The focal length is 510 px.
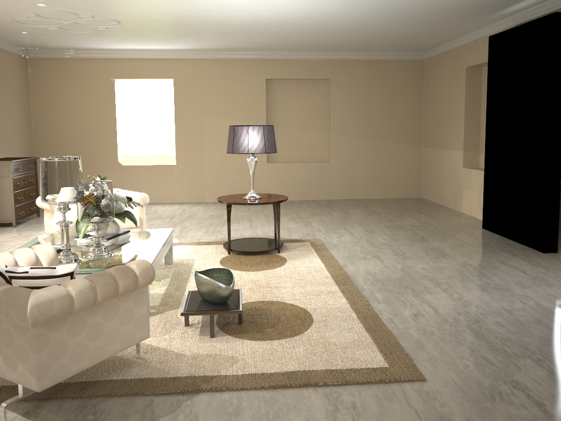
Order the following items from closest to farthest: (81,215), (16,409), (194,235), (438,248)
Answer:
(16,409) → (81,215) → (438,248) → (194,235)

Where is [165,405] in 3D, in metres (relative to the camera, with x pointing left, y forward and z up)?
(0.48, 2.18, -0.82)

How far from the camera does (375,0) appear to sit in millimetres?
4741

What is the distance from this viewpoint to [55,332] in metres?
2.00

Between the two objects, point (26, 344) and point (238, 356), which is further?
point (238, 356)

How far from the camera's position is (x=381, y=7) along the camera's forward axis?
16.5ft

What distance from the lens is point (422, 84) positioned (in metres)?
8.10

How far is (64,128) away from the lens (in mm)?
7737

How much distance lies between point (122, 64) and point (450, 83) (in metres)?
4.90

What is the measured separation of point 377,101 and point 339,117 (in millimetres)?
670

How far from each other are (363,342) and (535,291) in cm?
160

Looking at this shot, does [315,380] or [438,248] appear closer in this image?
[315,380]

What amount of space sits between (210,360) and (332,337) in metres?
0.69

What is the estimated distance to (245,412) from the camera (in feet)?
6.97

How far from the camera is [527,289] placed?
365 centimetres

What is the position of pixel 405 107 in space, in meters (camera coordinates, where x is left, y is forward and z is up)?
(-2.03, 8.14, 1.67)

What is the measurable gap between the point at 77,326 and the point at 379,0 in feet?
13.2

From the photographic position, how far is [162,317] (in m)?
3.13

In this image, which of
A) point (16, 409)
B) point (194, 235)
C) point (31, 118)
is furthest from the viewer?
point (31, 118)

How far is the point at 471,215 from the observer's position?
21.8ft

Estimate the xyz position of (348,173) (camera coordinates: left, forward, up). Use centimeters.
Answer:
(-111, 823, 61)

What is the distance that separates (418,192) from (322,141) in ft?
5.89

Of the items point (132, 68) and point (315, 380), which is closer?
point (315, 380)
